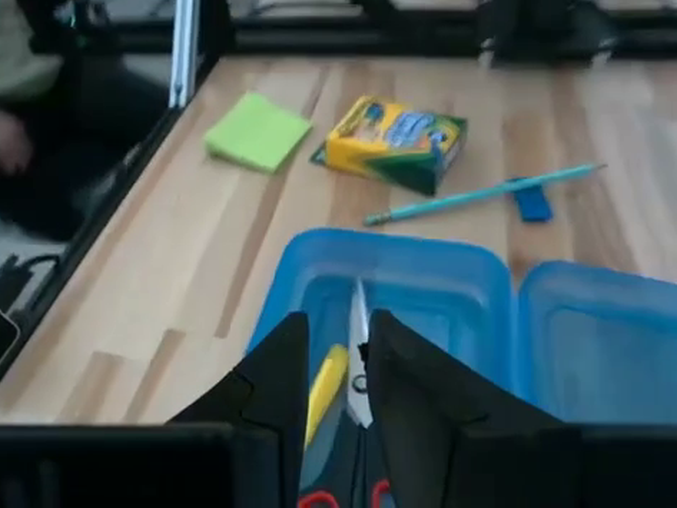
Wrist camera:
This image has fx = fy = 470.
1. gripper has to go right for the pencil at (432, 206)? (yes/no)
Yes
2. How far away is the yellow marker at (331, 374) from the hand's fingertips? Reply in plain English.
Distance from the fingertips to the yellow marker at (331, 374): 17.0 cm.
3. I need the approach-axis distance from the fingertips to the pencil at (432, 206). Answer in a sentence.
The axial distance from the jaws to the pencil at (432, 206) is 25.2 cm.
